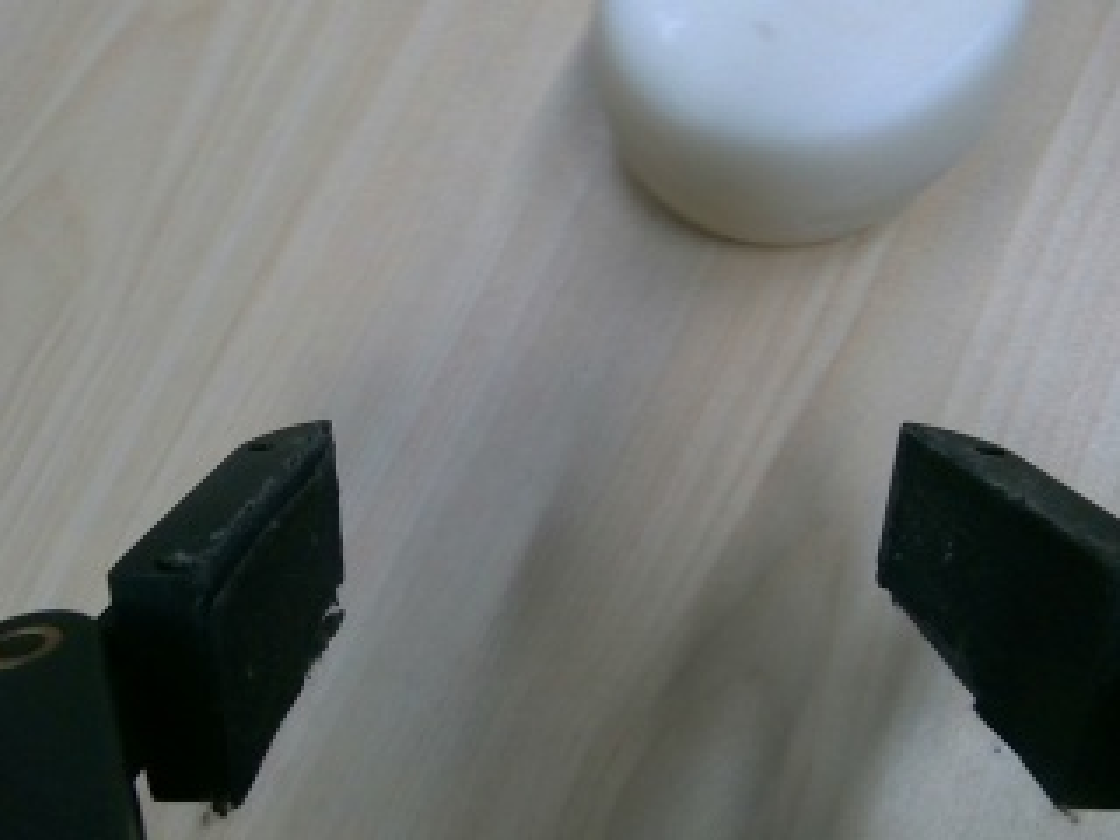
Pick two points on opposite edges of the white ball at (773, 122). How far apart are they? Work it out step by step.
Actual size: about 5.5 cm
Edges: (614, 122), (985, 122)
Size in the image = 985 - 614 = 371 px
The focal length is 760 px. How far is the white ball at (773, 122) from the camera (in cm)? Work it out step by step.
Distance = focal length * actual size / size in the image = 760 * 5.5 / 371 = 11.3 cm
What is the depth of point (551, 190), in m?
0.150
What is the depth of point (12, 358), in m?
0.167
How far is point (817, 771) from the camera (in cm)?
12.0
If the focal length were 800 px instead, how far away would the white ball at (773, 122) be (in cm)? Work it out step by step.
Distance = focal length * actual size / size in the image = 800 * 5.5 / 371 = 11.9 cm
